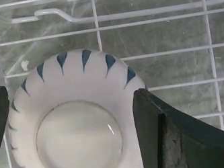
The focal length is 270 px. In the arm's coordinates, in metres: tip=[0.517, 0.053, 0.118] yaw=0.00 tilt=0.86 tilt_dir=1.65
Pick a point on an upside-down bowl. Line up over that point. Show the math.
Upside-down bowl: pixel (78, 131)
Spot straight below the gripper: (77, 88)
Gap right in the image ~ 0.001 m
Gap up in the image ~ -0.026 m
Image right, in the arm's axes = (cos(yaw), sin(yaw)) = (cos(0.00), sin(0.00)) = (1.000, 0.000)
Image up, in the arm's axes = (-sin(yaw), cos(yaw)) = (0.000, 1.000)
Move = gap right * image right + gap up * image up = 0.001 * (1.000, 0.000) + (-0.026) * (0.000, 1.000) = (0.001, -0.026) m
Target = tip + move = (0.517, 0.053) + (0.001, -0.026) = (0.518, 0.027) m
Distance to move = sqrt(0.001**2 + (-0.026)**2) = 0.026 m
Lined up to begin with (within 0.02 m)? 0.026 >= 0.02, so no
